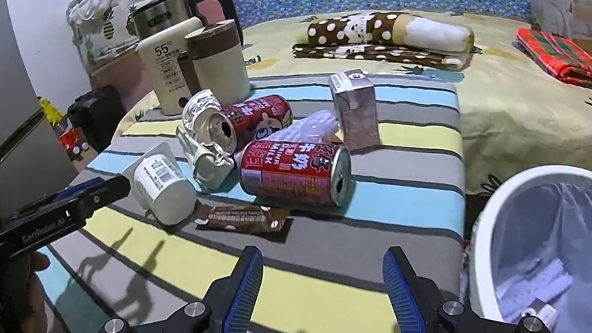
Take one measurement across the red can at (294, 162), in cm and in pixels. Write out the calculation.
Physical size: about 4.6 cm
Edge pixels: (293, 200), (296, 142)
Apparent size = sqrt((296 - 293)^2 + (200 - 142)^2) = 58 px
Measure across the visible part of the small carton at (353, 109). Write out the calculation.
Physical size: about 3.7 cm
Edge pixels: (337, 113), (376, 105)
Apparent size = sqrt((376 - 337)^2 + (113 - 105)^2) = 40 px
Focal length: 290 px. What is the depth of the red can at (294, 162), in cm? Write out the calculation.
Depth = focal length * physical size / apparent size = 290 * 4.6 / 58 = 23.0 cm
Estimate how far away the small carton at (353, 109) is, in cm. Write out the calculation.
Depth = focal length * physical size / apparent size = 290 * 3.7 / 40 = 26.8 cm
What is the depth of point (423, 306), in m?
0.078
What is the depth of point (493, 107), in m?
0.463
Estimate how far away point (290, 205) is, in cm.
24.8
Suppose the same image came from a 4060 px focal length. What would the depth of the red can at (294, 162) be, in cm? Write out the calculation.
Depth = focal length * physical size / apparent size = 4060 * 4.6 / 58 = 322.0 cm
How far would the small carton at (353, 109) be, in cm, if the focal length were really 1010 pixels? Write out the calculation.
Depth = focal length * physical size / apparent size = 1010 * 3.7 / 40 = 93.4 cm
